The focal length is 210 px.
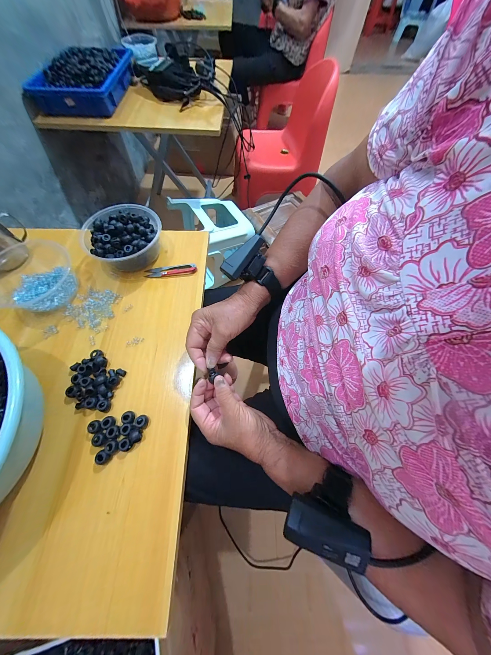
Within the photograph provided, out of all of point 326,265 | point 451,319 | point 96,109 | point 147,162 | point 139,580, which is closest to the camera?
point 451,319

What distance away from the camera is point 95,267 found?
400 mm

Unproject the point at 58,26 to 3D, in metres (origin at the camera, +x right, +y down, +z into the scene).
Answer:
(-0.597, -0.960, 0.657)

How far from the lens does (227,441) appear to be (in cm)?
26.5

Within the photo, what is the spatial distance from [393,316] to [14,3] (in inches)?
47.51

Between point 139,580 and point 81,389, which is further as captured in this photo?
point 81,389

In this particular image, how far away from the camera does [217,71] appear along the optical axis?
75.6 cm

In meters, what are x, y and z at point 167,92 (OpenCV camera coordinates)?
(-0.258, -0.780, 0.686)

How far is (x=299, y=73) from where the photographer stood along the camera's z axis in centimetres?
126.2

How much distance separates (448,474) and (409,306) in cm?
9.9

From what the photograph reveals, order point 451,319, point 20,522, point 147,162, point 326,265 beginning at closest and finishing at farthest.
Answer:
point 451,319 → point 326,265 → point 20,522 → point 147,162

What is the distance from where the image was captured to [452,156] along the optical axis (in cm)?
12.8

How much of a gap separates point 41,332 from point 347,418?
18.81 inches

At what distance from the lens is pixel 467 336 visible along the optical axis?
4.68 inches

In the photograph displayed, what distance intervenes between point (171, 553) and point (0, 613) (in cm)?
18.2

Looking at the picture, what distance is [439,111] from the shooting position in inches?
5.34

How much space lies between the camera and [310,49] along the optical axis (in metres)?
1.21

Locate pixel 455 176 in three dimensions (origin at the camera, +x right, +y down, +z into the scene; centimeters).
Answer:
(13.1, -9.5, 12.9)

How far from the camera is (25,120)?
1.986 feet

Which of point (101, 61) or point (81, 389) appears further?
point (101, 61)

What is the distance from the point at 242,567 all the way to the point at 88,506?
24.21 inches

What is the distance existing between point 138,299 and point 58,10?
1067mm
